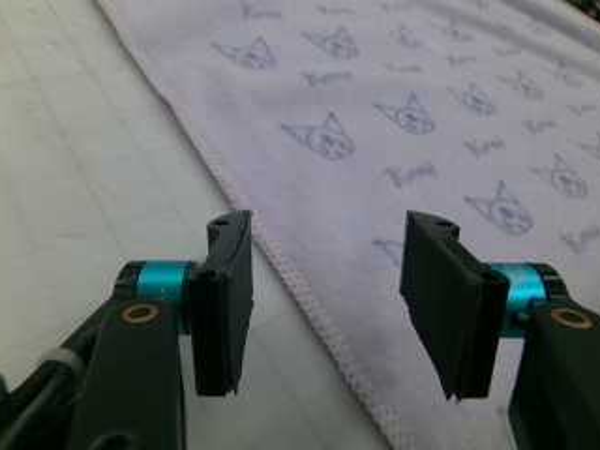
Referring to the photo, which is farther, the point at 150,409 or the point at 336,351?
the point at 336,351

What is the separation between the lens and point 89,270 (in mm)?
108

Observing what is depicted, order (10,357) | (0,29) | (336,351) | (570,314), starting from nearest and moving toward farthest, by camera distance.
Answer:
(570,314) → (10,357) → (336,351) → (0,29)

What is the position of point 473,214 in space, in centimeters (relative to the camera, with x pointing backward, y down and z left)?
(-17.0, -0.4, -7.2)

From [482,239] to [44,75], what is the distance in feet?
0.590

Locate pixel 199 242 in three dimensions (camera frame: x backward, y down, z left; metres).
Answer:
(-0.124, 0.005, 0.031)

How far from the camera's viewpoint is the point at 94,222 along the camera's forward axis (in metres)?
0.117

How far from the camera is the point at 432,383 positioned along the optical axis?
0.351 feet

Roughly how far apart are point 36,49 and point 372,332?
164 mm

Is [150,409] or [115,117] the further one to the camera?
[115,117]

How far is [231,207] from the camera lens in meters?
0.135

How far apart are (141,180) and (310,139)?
6.8 centimetres

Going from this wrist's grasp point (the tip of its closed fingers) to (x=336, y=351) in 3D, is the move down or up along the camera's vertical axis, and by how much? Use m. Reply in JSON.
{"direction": "down", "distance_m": 0.028}

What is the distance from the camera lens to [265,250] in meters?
0.128

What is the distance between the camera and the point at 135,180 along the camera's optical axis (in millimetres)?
131

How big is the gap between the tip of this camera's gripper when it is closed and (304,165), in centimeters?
4.9

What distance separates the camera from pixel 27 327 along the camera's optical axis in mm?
95

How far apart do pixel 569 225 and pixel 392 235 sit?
0.103 m

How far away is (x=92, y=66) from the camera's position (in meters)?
0.158

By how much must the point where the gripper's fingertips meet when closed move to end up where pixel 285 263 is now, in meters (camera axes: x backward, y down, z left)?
(-0.014, 0.005, 0.011)

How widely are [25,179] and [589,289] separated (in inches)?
8.38

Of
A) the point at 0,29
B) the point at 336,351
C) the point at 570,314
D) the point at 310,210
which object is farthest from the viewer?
the point at 0,29

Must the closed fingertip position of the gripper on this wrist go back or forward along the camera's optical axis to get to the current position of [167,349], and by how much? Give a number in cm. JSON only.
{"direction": "back", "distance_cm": 5.5}

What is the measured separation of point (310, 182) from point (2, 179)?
9.6 centimetres

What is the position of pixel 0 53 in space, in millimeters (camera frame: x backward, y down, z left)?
(-148, -64, 112)

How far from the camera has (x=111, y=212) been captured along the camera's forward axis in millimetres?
121

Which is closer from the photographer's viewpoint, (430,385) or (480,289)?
(480,289)
